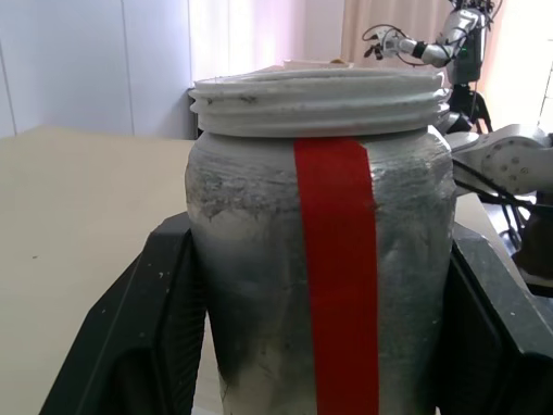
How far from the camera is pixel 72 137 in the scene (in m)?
0.719

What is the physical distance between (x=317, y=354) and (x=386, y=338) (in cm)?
1.1

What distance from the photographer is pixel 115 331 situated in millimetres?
62

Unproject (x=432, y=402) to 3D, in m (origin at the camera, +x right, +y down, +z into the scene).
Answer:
(0.028, 0.034, 0.076)

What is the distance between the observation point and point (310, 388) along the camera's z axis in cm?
6.8

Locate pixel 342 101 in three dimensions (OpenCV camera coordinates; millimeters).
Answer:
(9, -15, 60)

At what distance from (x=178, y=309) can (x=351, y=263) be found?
2.8cm

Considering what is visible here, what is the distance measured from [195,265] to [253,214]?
22 millimetres

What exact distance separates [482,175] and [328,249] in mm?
331

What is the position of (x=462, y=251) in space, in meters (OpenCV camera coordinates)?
(0.031, 0.007, 0.073)

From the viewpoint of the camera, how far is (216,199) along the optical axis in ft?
0.217

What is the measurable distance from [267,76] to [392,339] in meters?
0.044

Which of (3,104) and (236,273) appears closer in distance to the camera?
(236,273)

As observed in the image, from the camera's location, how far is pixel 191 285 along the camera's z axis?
7.6cm

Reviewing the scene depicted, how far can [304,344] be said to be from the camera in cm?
6.6

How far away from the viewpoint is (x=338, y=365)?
2.59 inches

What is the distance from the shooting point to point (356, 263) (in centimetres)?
6.1

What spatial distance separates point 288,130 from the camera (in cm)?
6.2

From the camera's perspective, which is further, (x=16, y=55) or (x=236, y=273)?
(x=16, y=55)

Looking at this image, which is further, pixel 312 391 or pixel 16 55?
pixel 16 55
